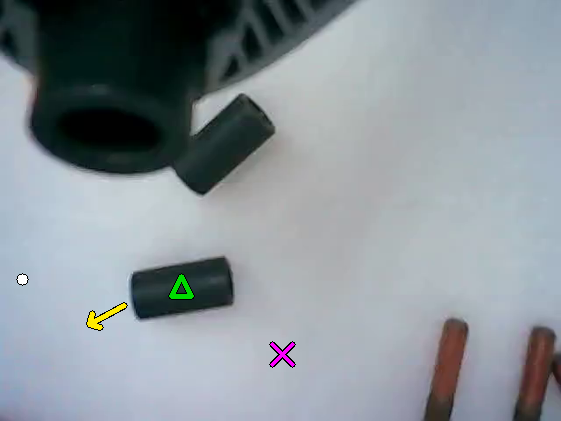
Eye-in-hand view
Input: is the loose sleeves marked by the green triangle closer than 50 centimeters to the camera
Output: Yep.
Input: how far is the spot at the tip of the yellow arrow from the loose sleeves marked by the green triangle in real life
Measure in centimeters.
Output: 7.6
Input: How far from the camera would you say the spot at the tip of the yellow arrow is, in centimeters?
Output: 28.8
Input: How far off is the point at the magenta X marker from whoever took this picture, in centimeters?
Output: 29.2
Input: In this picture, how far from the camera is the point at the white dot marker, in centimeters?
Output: 29.7
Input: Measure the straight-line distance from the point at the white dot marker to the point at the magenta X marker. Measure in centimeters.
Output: 20.1
